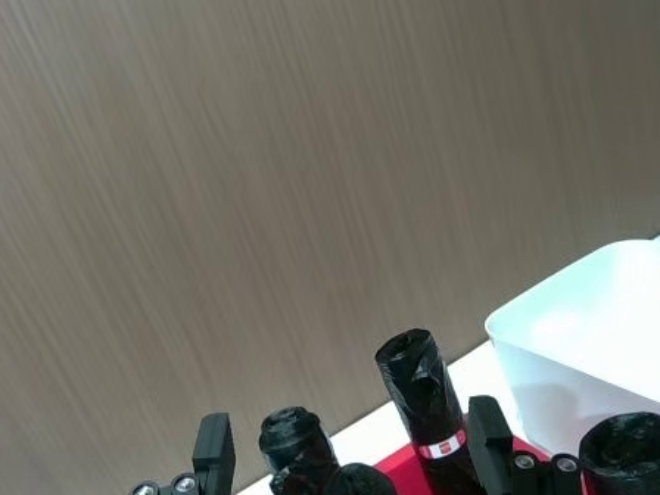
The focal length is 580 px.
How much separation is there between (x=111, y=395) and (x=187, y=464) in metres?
0.102

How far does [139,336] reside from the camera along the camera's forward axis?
0.513 meters

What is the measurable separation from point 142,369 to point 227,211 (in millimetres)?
160

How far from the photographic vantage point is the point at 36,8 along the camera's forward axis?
0.445 metres

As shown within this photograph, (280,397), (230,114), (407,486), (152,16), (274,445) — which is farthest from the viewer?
(280,397)

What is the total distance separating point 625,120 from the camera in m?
0.735

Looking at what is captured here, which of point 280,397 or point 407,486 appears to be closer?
point 407,486

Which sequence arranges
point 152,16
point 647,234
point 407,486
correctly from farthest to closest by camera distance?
point 647,234 > point 152,16 > point 407,486

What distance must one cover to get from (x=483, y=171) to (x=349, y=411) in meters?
0.302

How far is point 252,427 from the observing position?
1.879 ft

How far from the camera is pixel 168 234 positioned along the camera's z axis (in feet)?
1.681

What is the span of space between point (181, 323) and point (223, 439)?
372mm

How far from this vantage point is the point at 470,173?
644 millimetres

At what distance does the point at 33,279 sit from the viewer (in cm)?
47.0

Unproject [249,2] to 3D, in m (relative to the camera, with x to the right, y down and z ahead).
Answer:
(-0.072, -0.220, 0.513)

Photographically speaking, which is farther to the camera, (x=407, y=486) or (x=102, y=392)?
(x=102, y=392)

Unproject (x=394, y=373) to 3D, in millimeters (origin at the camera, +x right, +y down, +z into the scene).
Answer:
(43, 85, 393)

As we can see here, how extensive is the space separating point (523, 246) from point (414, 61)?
0.259 meters

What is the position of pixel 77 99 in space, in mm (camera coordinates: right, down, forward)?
(-206, -121, 466)

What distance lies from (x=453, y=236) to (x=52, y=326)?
16.15 inches

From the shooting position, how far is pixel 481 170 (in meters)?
0.649

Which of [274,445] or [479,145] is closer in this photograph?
[274,445]

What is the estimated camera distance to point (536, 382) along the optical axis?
17.72 inches
